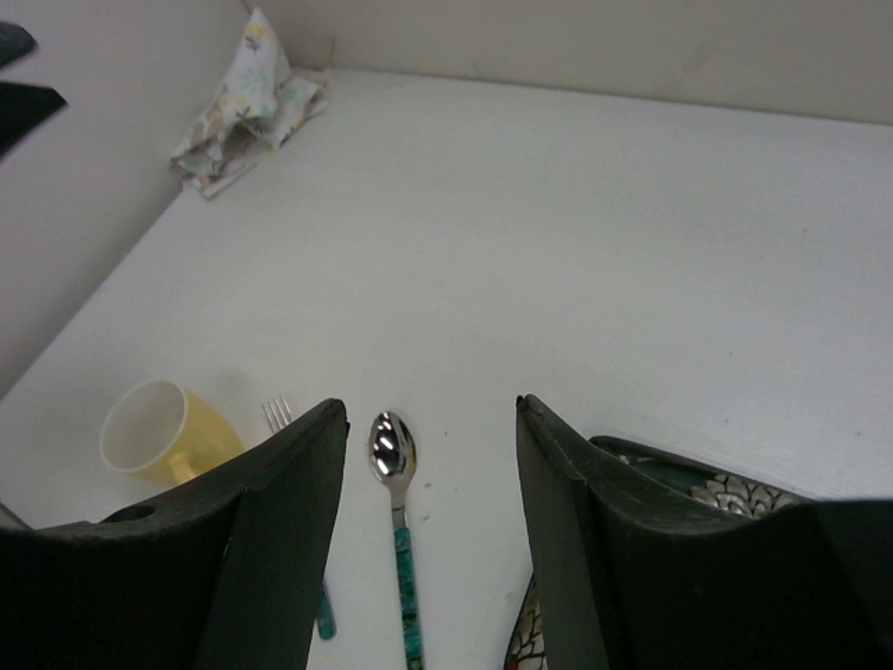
<question>From the camera's point of view, which way should the gripper move to get away from the spoon at <392, 445>, left or right?</question>
<answer>right</answer>
<question>Is the fork at <276, 412> closer to the image's right edge than to its left edge?</question>
<answer>no</answer>
<question>Judging by the camera image, is 'the gripper is not to the left of the spoon at <392, 445>' false or true?</question>
<answer>true</answer>
